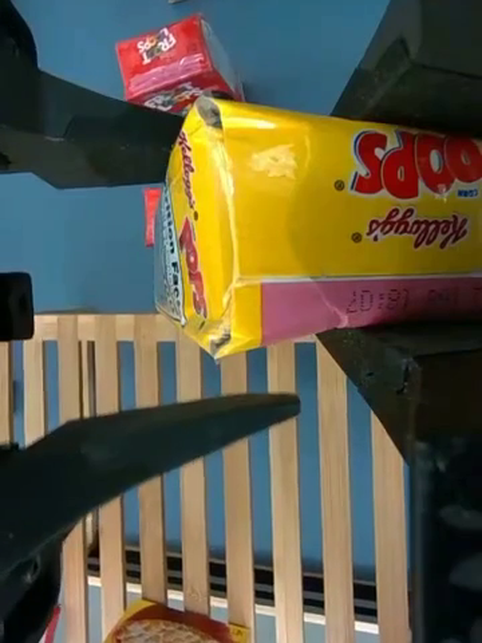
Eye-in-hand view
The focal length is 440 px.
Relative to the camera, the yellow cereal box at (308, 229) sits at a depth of 6.6 cm.
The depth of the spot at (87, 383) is 27.5 cm.
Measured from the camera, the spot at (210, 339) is 7.1 cm away.
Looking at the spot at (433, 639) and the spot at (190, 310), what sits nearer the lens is the spot at (433, 639).
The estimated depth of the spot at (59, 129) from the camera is 9.4 cm.
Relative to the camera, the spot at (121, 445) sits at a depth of 9.7 cm.
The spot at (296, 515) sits 24.3 cm from the camera.
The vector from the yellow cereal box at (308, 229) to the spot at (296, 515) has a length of 21.3 cm.
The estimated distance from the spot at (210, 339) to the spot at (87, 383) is 22.6 cm.
